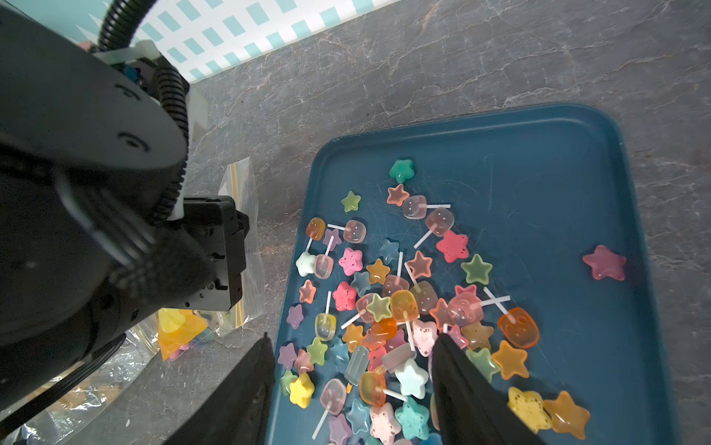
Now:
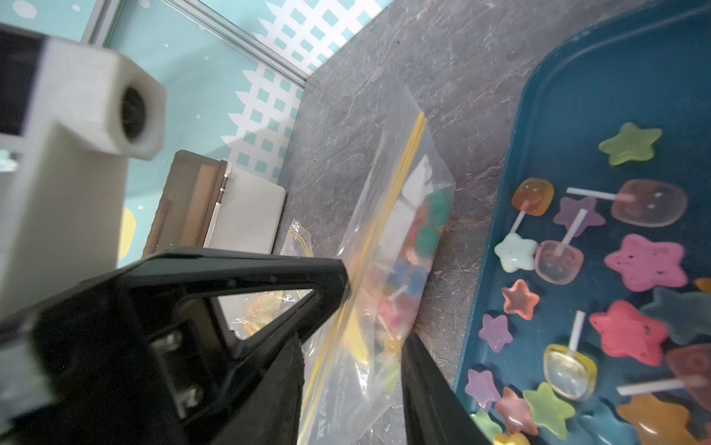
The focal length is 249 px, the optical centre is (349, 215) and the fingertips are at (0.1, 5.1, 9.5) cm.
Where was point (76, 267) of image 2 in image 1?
out of view
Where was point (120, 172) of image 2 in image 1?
out of view
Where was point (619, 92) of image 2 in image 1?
[349, 174]
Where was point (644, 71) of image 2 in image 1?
[357, 166]
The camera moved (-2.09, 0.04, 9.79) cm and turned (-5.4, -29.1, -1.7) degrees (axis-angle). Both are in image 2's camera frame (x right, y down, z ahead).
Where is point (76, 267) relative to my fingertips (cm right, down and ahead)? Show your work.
Match in image 1: out of view, so can't triangulate
Depth ≈ 9.5 cm
Right of the camera = (x - centre x) * depth / focal length = (76 - 349) * 9.5 / 249 = -10.4 cm
Down from the camera = (y - centre y) * depth / focal length = (267 - 215) * 9.5 / 249 = 2.0 cm
Offset = (right, down, depth) - fingertips = (-10.4, 2.0, 9.5) - (0.1, 5.1, 9.5) = (-10.5, -3.1, 0.0) cm
Between the fingers? no
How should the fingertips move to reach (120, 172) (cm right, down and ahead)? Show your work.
Match in image 1: out of view, so can't triangulate
Depth ≈ 10.9 cm
Right of the camera ≈ -10.1 cm
Down from the camera ≈ -1.7 cm
Offset = (right, down, depth) - fingertips = (-10.1, -1.7, 10.9) - (0.1, 5.1, 9.5) = (-10.2, -6.8, 1.4) cm
Between the fingers? no
